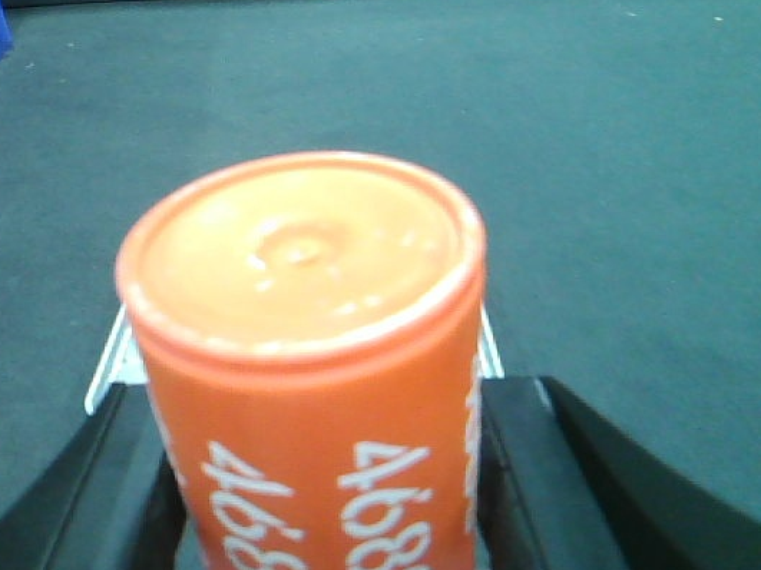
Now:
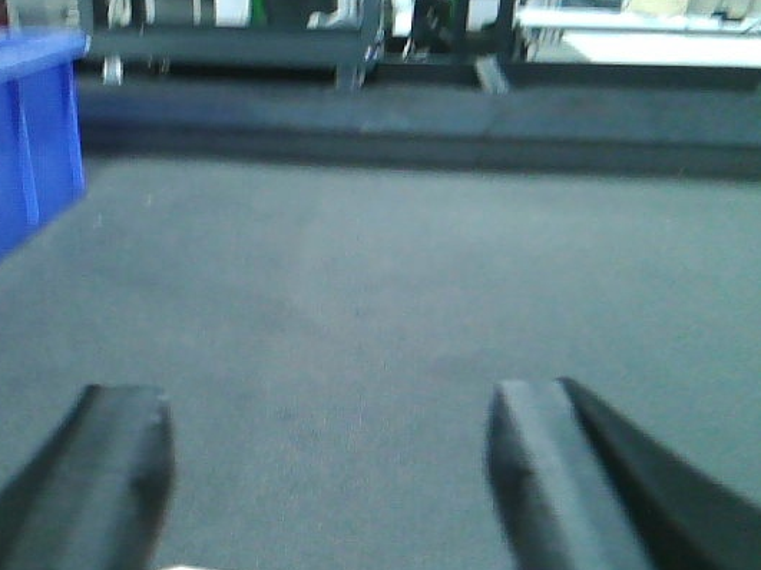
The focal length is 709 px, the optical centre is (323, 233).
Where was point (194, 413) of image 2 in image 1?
[147, 185]
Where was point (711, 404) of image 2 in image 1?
[507, 137]
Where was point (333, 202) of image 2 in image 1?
[232, 30]
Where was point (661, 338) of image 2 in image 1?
[481, 101]
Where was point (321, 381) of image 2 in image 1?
[237, 156]
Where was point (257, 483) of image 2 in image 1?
hidden
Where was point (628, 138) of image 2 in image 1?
out of view
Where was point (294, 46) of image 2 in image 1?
out of view
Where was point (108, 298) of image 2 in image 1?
[58, 121]
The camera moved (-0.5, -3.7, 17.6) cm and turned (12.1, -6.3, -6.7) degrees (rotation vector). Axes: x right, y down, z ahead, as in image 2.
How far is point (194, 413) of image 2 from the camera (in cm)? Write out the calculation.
Match in image 1: (147, 185)
Lens distortion: small
Corrected for the turn = (147, 185) rotated by (-12.1, 6.3, 6.7) degrees = (225, 319)
Parallax in y = 319 - 413 = -94 px
Pixels from centre = 319 - 233 = 86 px
Depth = (focal length × move down - pixels from centre × move ahead) / parallax = (709 × (-3.7) - 86 × 17.6) / (-94) = (-2623.3 - 1513.6) / (-94) = -4136.9 / (-94) = 44.0 cm
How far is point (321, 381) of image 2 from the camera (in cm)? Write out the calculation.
Match in image 1: (237, 156)
Lens distortion: small
Corrected for the turn = (237, 156) rotated by (-12.1, 6.3, 6.7) degrees = (316, 301)
Parallax in y = 301 - 381 = -80 px
Pixels from centre = 301 - 233 = 68 px
Depth = (focal length × move down - pixels from centre × move ahead) / parallax = (709 × (-3.7) - 68 × 17.6) / (-80) = (-2623.3 - 1196.8) / (-80) = -3820.1 / (-80) = 47.8 cm
